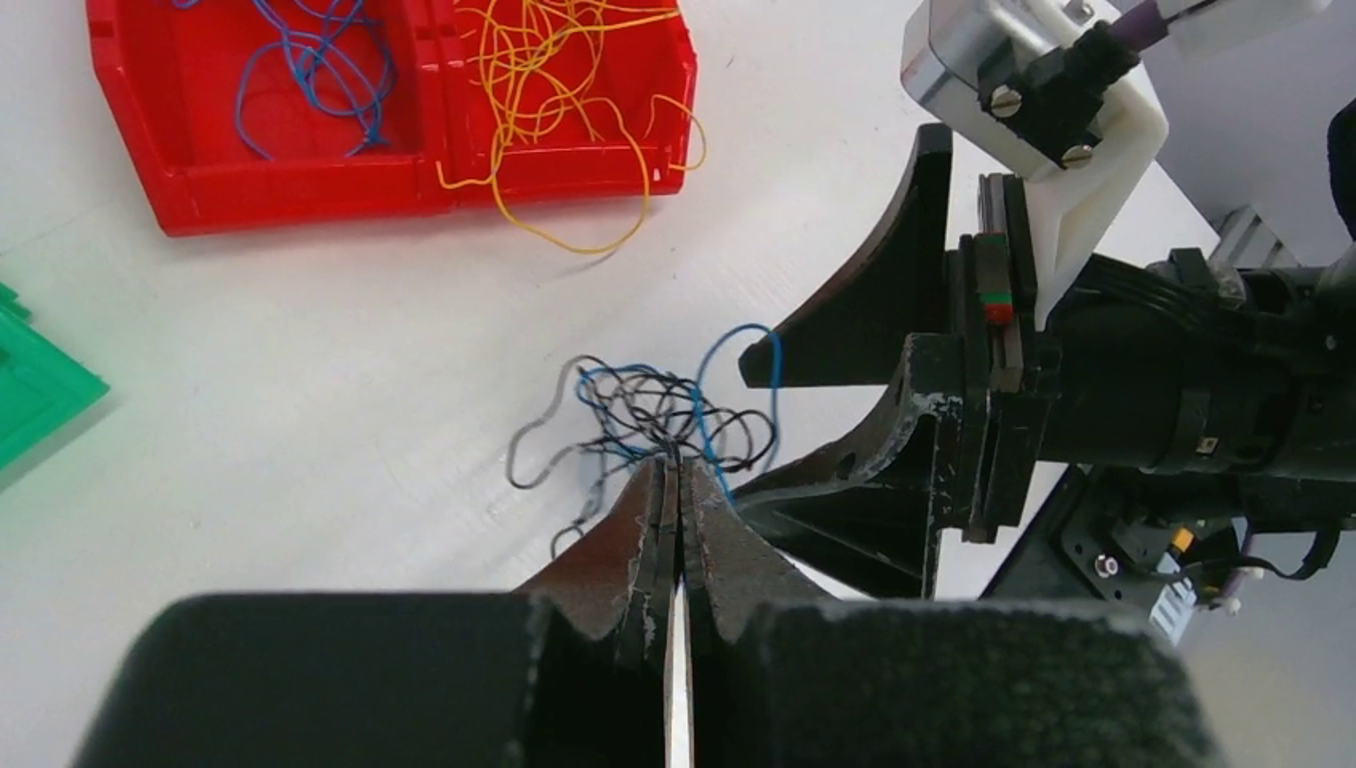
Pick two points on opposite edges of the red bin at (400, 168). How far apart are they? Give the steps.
Actual size ≈ 24.2 cm
Edges: (114, 118), (696, 118)
Apparent size = 696 - 114 = 582 px
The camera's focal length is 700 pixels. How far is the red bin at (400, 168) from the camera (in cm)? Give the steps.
Distance = focal length * actual size / apparent size = 700 * 24.2 / 582 = 29.1 cm
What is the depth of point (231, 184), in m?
0.288
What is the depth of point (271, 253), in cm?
32.7
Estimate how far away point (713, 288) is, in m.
0.402
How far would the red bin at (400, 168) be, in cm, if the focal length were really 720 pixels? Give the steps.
Distance = focal length * actual size / apparent size = 720 * 24.2 / 582 = 29.9 cm
